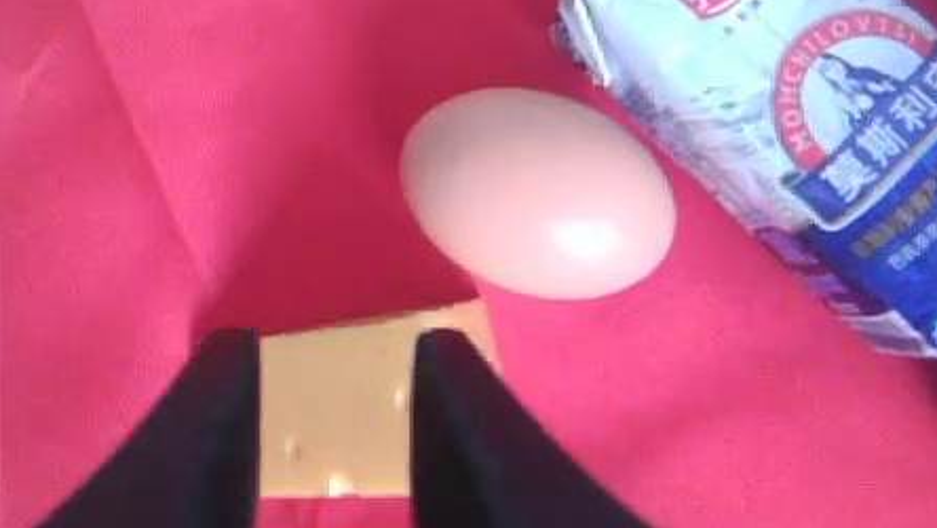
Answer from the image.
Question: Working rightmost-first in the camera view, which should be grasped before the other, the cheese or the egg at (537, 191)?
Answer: The egg.

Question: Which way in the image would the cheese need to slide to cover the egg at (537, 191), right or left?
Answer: Right.

